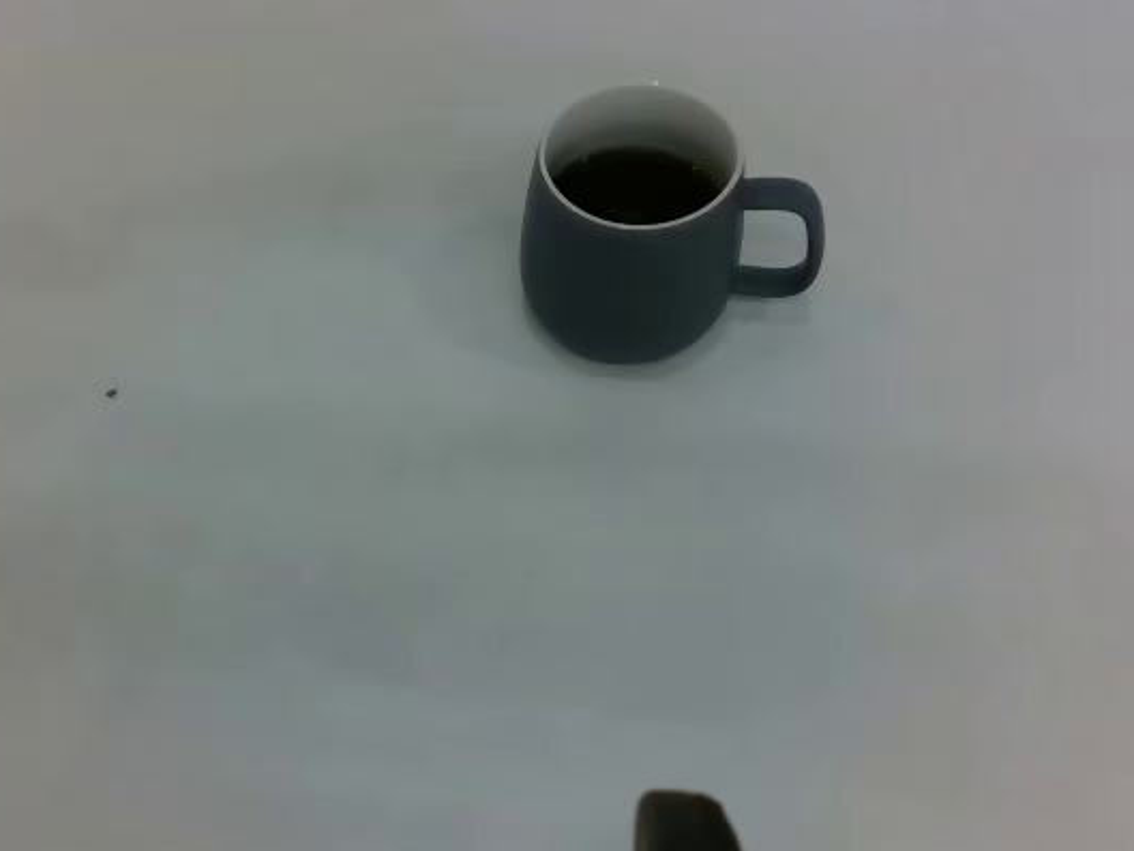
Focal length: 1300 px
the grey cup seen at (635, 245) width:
0.107 metres
